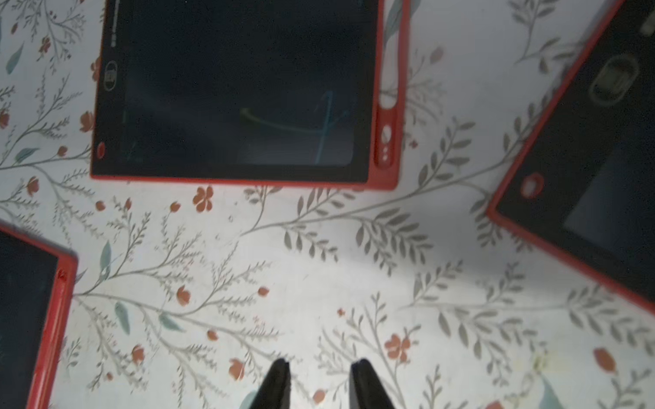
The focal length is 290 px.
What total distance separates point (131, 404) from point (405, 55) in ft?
0.87

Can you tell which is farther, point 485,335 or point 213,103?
point 213,103

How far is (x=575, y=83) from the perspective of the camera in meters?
0.13

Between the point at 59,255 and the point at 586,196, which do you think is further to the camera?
the point at 59,255

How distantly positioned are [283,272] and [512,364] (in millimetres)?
119

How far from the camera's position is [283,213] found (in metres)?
0.17

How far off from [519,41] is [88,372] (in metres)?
0.33

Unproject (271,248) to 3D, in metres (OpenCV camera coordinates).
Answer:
(-0.033, 0.024, 0.169)

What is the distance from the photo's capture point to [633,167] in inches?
4.87

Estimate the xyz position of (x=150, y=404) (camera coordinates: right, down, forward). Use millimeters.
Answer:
(-116, 122, 186)

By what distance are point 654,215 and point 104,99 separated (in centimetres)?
32.1

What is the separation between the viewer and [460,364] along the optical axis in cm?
13.8

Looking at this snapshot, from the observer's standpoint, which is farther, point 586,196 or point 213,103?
point 213,103

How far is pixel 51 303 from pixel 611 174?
1.140 ft

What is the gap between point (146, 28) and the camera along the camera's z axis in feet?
0.68

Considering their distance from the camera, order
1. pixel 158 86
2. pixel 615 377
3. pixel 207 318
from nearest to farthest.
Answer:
pixel 615 377 < pixel 207 318 < pixel 158 86

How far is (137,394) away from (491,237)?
0.23 meters

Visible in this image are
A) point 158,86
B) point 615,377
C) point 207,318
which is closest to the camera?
point 615,377

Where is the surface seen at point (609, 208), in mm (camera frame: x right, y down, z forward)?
(119, 2, 125)

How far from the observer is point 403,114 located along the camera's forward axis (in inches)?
6.02

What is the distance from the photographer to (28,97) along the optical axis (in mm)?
243

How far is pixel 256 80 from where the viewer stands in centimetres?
17.7

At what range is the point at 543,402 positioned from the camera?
5.02 inches
